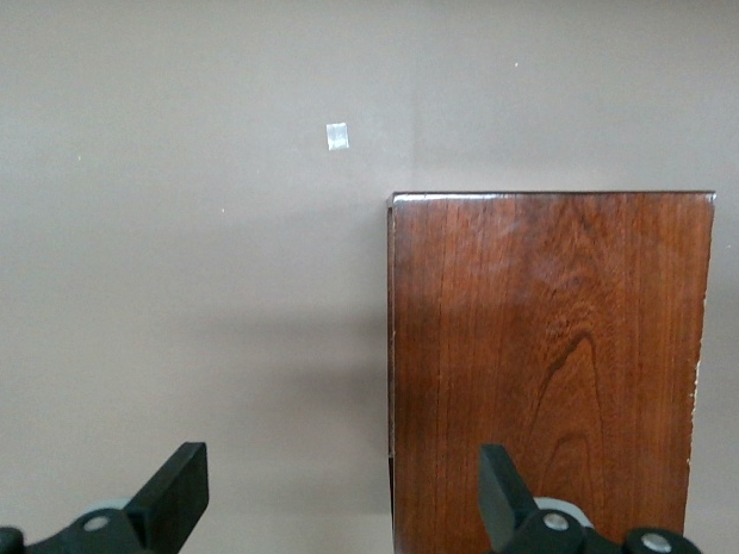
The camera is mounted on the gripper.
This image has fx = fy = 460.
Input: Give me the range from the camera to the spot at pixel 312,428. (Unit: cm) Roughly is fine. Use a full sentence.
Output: In this image, the depth of the spot at pixel 312,428 is roughly 61 cm.
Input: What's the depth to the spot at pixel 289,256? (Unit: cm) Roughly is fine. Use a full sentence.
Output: Looking through the camera, the spot at pixel 289,256 is about 58 cm away.
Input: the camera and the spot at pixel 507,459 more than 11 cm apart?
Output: Yes
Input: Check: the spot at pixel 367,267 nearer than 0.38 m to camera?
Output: No
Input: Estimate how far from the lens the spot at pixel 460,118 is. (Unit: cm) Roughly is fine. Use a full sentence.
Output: In camera coordinates, the spot at pixel 460,118 has a depth of 55 cm.
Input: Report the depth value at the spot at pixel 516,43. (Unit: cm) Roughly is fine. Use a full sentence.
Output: The z-distance from the camera to the spot at pixel 516,43 is 54 cm.
